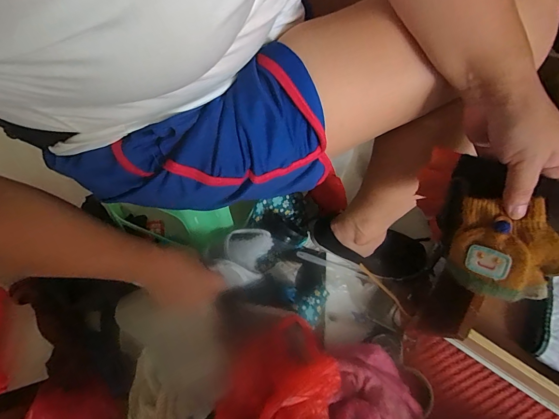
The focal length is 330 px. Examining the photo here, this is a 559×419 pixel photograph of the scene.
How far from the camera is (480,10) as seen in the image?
0.798 feet

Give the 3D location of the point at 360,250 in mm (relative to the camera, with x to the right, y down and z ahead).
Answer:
(145, 74, 590)

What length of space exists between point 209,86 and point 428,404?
1.897 feet

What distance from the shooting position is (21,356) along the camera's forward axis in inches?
22.76

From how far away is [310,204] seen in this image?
2.284 ft

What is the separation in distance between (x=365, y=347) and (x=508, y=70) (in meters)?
0.47

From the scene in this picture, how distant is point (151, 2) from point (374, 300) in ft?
1.97

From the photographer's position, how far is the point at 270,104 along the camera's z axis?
0.944 feet

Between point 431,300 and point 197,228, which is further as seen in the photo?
point 431,300

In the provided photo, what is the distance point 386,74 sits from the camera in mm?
308

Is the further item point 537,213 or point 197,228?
point 197,228

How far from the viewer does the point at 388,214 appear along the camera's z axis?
48.5 cm

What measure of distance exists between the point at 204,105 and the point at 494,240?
0.28 meters

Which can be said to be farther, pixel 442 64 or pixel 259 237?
pixel 259 237

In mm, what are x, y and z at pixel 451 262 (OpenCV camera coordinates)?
(164, 50, 311)

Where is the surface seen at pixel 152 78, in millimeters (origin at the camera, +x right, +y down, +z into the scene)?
(-70, -72, 186)

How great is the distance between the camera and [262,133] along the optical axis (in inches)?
11.52

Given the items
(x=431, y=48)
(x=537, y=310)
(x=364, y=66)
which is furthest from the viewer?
(x=537, y=310)

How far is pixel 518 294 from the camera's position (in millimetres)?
280

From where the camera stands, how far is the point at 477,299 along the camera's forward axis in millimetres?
463

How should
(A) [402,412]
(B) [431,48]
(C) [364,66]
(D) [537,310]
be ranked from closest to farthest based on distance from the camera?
(B) [431,48]
(C) [364,66]
(A) [402,412]
(D) [537,310]

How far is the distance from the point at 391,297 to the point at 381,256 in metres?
0.08
